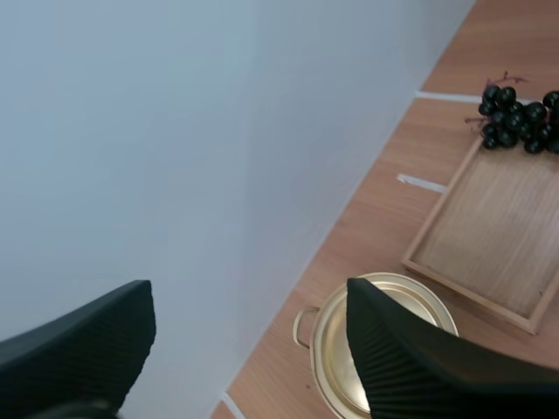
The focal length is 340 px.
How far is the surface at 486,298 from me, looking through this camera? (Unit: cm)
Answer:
39 centimetres
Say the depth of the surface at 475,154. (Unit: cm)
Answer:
47 centimetres
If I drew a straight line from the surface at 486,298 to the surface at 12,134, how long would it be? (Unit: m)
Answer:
0.50 metres
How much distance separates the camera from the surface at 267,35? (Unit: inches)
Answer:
15 inches
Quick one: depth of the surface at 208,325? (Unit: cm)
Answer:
48 centimetres
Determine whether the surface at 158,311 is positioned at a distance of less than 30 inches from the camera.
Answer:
yes
